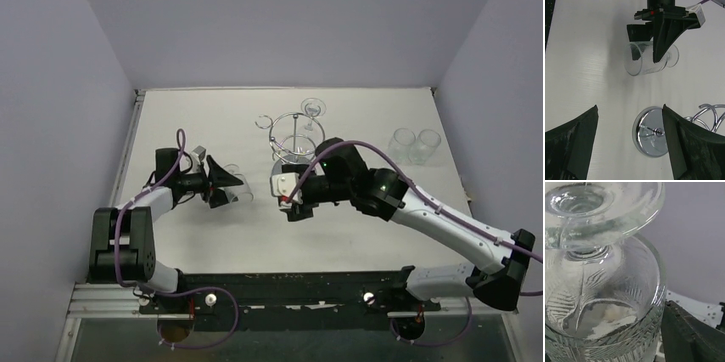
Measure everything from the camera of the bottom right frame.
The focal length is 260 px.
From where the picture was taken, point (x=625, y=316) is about 11 cm away.
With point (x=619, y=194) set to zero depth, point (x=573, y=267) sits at 2 cm.
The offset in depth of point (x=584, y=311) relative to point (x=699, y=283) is -85 cm.
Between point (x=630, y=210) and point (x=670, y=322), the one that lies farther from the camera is point (x=670, y=322).
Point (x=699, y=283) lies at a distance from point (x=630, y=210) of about 91 cm.
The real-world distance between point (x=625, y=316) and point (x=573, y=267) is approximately 3 cm.
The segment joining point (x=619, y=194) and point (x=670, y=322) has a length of 6 cm.
